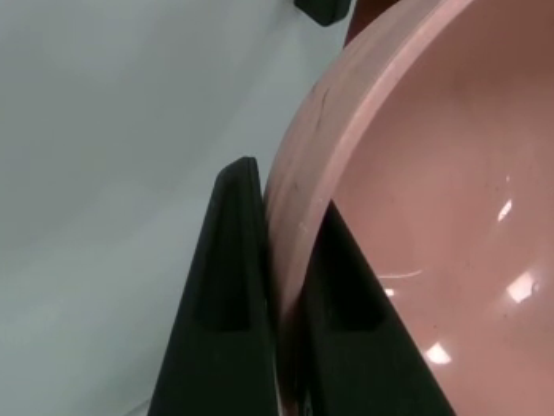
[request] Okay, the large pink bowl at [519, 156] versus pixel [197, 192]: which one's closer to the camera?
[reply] the large pink bowl at [519, 156]
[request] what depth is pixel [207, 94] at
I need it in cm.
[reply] 21.5 centimetres
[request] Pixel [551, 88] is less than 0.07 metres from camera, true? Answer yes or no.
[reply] no
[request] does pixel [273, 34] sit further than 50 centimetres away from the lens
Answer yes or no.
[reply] no
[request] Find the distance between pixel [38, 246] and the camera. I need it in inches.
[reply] 8.5 inches
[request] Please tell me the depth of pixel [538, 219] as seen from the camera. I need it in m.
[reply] 0.180 metres
